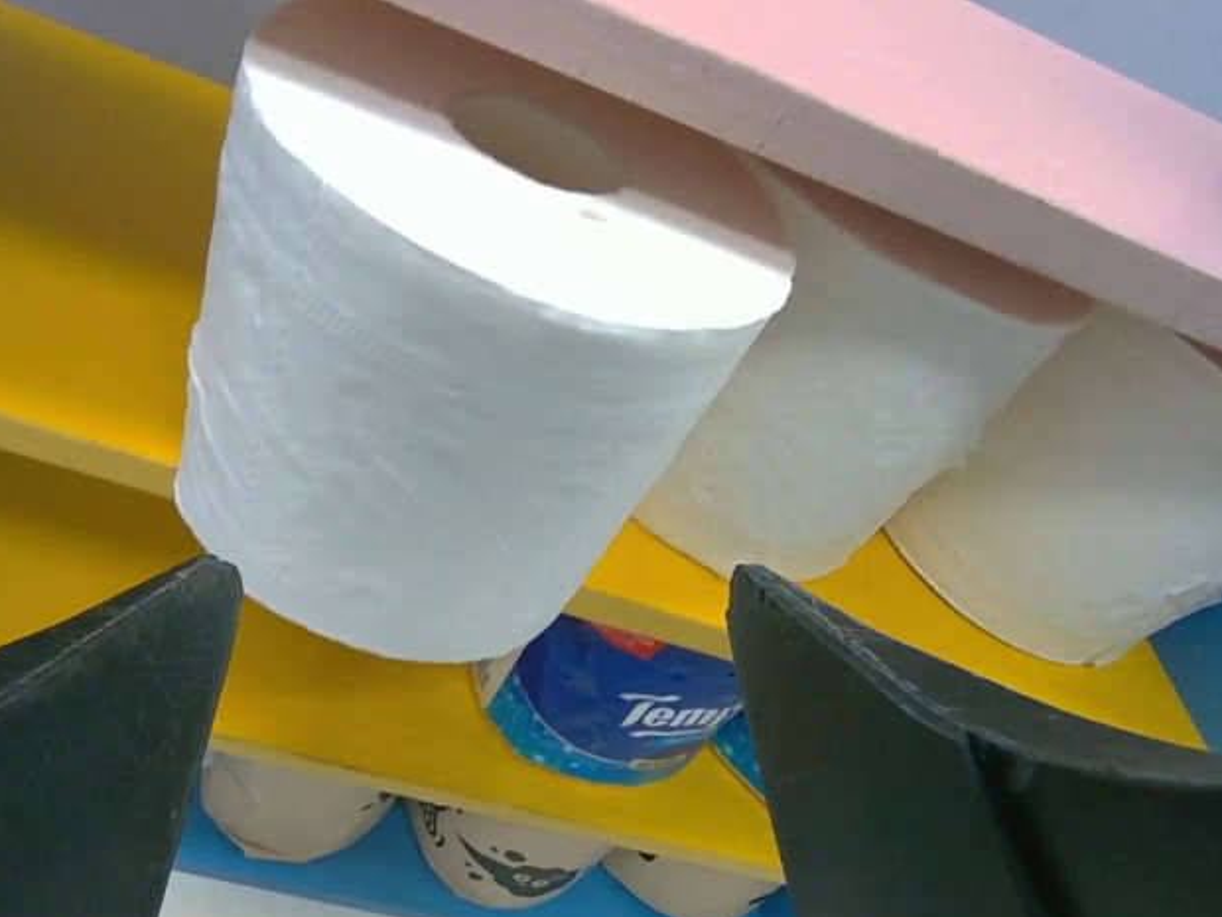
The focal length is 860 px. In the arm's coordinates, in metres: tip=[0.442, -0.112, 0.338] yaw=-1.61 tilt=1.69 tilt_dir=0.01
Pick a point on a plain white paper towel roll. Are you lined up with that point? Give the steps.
Plain white paper towel roll: at (466, 411)
Where the gripper would land if lowered vertically: (407, 709)
Offset right in the image: about -0.012 m, ignoring height (the point only appears right of the landing spot because of the viewpoint)
Offset up in the image: about 0.013 m
Image right, in the arm's axes = (cos(yaw), sin(yaw)) = (cos(-1.61), sin(-1.61)) = (-0.039, -0.999)
Image up, in the arm's axes = (-sin(yaw), cos(yaw)) = (0.999, -0.039)
Move = offset right * image right + offset up * image up = -0.012 * (-0.039, -0.999) + 0.013 * (0.999, -0.039) = (0.013, 0.011) m
Target = tip + move = (0.442, -0.112) + (0.013, 0.011) = (0.455, -0.101) m
Distance to move = sqrt(0.013^2 + 0.011^2) = 0.017 m
Lined up (within 0.02 m)? 0.017 < 0.02, so yes
